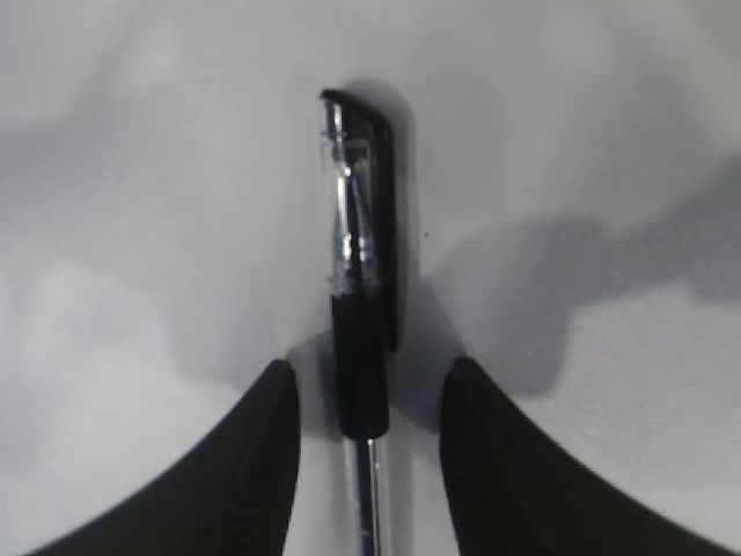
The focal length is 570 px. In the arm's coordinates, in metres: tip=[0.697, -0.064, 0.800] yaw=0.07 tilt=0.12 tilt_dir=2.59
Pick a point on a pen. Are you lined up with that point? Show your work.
Pen: pixel (361, 349)
Where the gripper would land: (367, 374)
Gap right in the picture ≈ 0.000 m
Gap up in the picture ≈ 0.010 m
Picture right, in the arm's axes = (cos(yaw), sin(yaw)) = (cos(0.07), sin(0.07)) = (0.998, 0.070)
Picture up, in the arm's axes = (-sin(yaw), cos(yaw)) = (-0.070, 0.998)
Move = gap right * picture right + gap up * picture up = 0.000 * (0.998, 0.070) + 0.010 * (-0.070, 0.998) = (-0.001, 0.010) m
Goal = tip + move = (0.697, -0.064) + (-0.001, 0.010) = (0.696, -0.054) m
Length of the move = sqrt((-0.001)^2 + 0.010^2) = 0.010 m
Lined up (within 0.02 m)? 0.010 < 0.02, so yes
